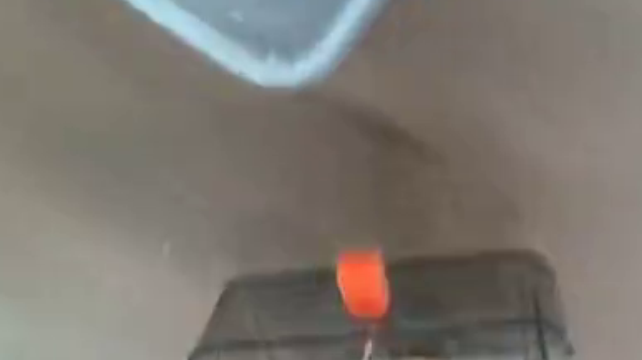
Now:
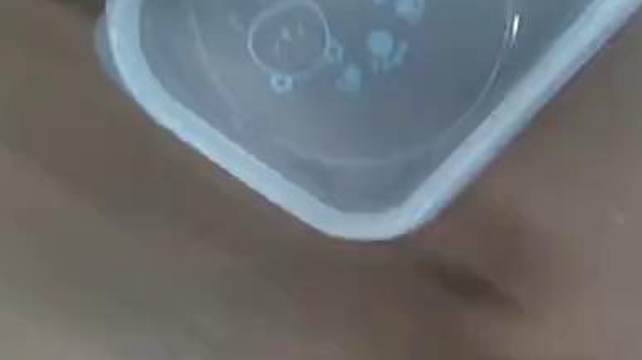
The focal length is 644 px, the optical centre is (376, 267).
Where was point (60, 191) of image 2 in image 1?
[27, 58]
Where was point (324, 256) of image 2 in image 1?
[253, 104]
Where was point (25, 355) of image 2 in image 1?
[10, 219]
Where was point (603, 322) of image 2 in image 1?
[490, 150]
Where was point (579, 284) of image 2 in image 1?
[466, 115]
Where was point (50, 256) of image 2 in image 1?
[24, 120]
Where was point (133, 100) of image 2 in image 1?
out of view
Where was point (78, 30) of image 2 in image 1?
out of view
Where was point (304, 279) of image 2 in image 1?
[239, 127]
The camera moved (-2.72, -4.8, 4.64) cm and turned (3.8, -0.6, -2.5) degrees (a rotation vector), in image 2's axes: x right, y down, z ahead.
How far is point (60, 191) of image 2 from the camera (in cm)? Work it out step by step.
In image 1: (27, 58)
Lens distortion: small
With the camera's turn undone = (27, 58) rotated by (-3.8, 0.6, 2.5) degrees = (51, 91)
Parallax in y = 91 - 191 = -100 px
Pixels from centre = 91 - 267 = -176 px
Depth = (focal length * move down - pixels from centre * move ahead) / parallax = (644 * (-4.8) - (-176) * 4.64) / (-100) = (-3091.2 - (-816.64)) / (-100) = -2274.56 / (-100) = 22.7 cm
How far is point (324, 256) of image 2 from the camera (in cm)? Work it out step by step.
In image 1: (253, 104)
Lens distortion: small
With the camera's turn undone = (253, 104) rotated by (-3.8, 0.6, 2.5) degrees = (268, 144)
Parallax in y = 144 - 256 = -112 px
Pixels from centre = 144 - 267 = -123 px
Depth = (focal length * move down - pixels from centre * move ahead) / parallax = (644 * (-4.8) - (-123) * 4.64) / (-112) = (-3091.2 - (-570.72)) / (-112) = -2520.48 / (-112) = 22.5 cm
